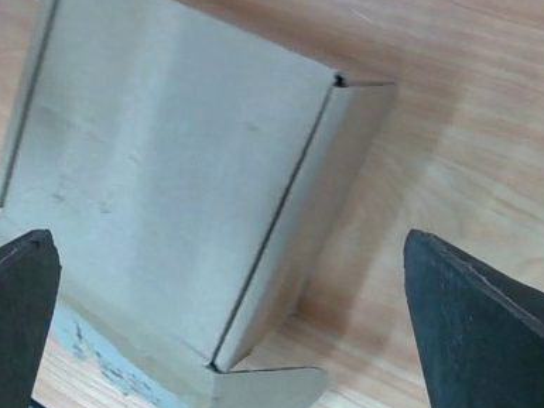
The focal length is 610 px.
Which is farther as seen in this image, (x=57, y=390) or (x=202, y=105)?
(x=57, y=390)

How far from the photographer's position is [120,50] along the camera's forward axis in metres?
0.192

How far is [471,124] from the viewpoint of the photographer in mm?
210

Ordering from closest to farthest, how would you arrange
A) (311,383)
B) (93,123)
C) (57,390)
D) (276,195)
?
1. (276,195)
2. (93,123)
3. (311,383)
4. (57,390)

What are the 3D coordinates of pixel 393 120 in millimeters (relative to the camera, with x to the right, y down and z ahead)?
(43, -30, 220)

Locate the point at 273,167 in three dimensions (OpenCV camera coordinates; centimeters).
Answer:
(0.0, -1.1, 17.7)

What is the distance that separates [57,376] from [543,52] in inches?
10.75

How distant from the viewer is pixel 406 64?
0.706 ft

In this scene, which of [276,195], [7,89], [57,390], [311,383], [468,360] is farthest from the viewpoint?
[57,390]

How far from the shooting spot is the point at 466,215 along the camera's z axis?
21.6 centimetres

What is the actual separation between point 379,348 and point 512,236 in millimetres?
66

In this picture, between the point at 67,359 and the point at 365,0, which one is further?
the point at 67,359

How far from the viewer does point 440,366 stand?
0.124 meters

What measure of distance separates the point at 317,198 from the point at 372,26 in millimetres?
72

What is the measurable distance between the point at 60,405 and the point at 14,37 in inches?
7.65

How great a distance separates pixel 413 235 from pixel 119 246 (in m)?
0.104

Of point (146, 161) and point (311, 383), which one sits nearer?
point (146, 161)

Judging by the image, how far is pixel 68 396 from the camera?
1.042 feet

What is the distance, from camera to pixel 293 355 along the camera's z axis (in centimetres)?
25.6

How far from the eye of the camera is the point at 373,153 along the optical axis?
22.6 cm

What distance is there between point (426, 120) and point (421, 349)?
0.339ft

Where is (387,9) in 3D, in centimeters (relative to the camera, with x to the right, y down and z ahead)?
(4.1, -6.9, 21.4)

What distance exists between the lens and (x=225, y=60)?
0.585ft
